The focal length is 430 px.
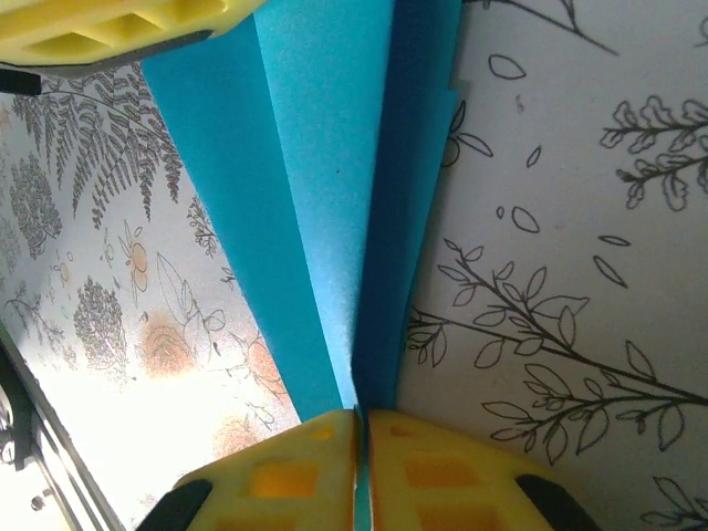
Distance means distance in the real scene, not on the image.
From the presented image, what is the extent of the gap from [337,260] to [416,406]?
0.033 meters

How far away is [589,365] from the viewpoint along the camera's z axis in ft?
0.214

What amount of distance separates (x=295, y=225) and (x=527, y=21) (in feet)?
0.181

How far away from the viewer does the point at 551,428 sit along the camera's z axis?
70 mm

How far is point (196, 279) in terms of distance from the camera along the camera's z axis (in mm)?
131

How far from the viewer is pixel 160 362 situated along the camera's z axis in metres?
0.155

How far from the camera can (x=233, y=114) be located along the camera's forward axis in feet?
0.304

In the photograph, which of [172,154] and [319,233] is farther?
[172,154]

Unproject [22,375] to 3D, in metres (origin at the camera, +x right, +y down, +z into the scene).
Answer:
(-0.225, 0.074, 0.287)

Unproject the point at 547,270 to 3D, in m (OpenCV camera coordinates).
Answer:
(0.030, 0.001, 0.067)

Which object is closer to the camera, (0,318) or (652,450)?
(652,450)

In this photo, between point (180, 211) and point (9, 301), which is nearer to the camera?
point (180, 211)

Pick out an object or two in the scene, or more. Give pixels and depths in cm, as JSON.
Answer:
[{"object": "paper", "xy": [321, 199], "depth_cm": 8.2}]

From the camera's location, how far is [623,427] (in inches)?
2.50

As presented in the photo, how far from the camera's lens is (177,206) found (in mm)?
131

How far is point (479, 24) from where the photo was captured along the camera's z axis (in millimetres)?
68

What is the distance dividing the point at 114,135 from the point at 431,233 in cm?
12.9
